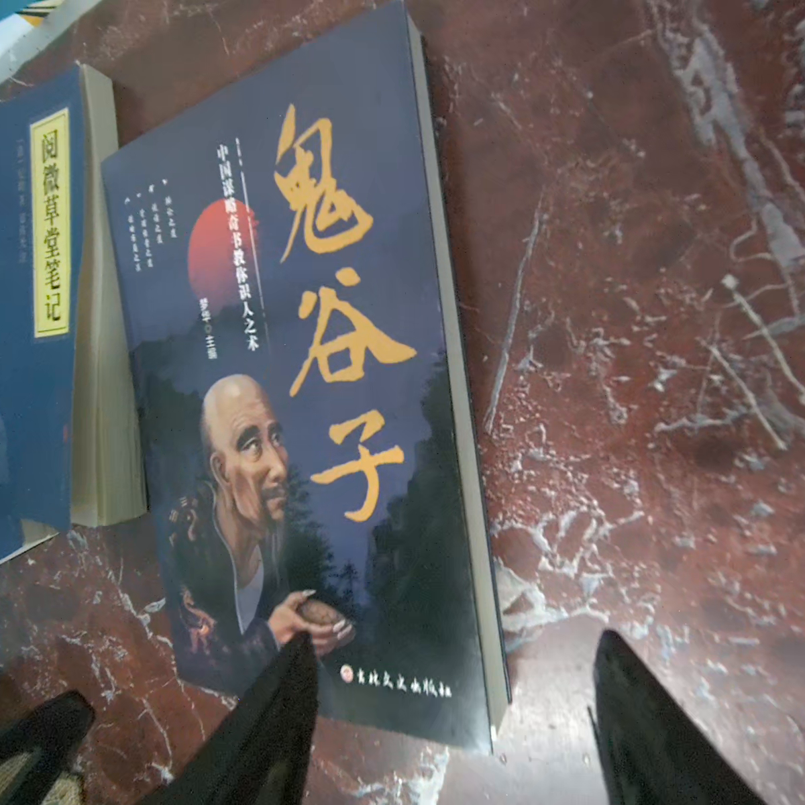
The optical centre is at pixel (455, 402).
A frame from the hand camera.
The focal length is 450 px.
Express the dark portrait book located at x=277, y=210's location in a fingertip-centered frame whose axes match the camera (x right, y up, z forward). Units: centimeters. -6.1, 11.0, 6.2
